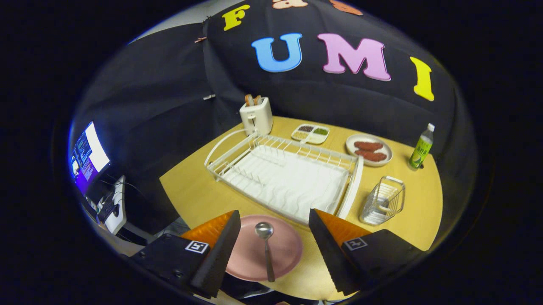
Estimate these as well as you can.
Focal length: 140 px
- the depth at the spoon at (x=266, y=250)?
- Roughly 22.7 cm.
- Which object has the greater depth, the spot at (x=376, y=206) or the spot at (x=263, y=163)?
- I'd go with the spot at (x=263, y=163).
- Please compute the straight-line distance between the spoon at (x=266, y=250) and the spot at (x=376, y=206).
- It comes to 24.5 cm.
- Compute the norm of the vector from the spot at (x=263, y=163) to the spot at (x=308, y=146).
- ~16.7 cm
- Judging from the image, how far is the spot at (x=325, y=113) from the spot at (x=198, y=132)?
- The distance is about 90.4 cm.
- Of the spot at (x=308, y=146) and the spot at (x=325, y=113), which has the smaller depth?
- The spot at (x=308, y=146), by the look of it.
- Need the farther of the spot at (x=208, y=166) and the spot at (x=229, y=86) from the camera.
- The spot at (x=229, y=86), I'd say.
